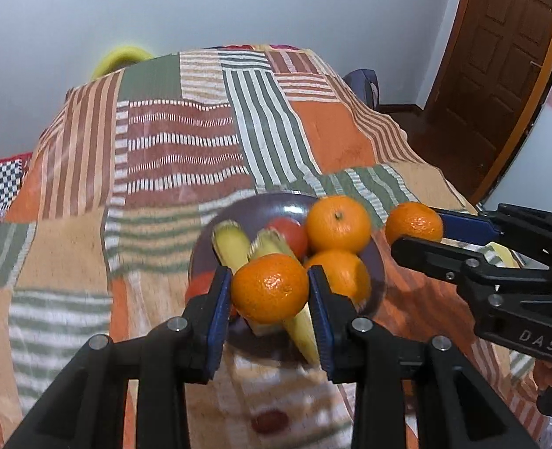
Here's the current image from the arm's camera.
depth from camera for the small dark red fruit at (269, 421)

6.4 in.

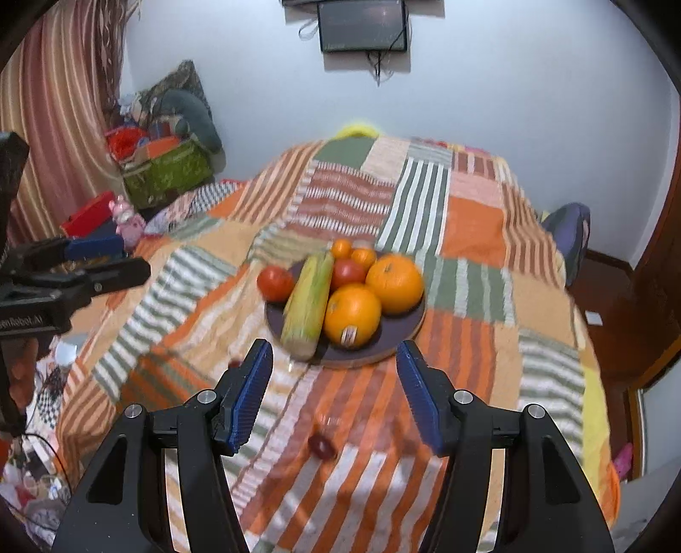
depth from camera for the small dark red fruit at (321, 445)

7.2 in.

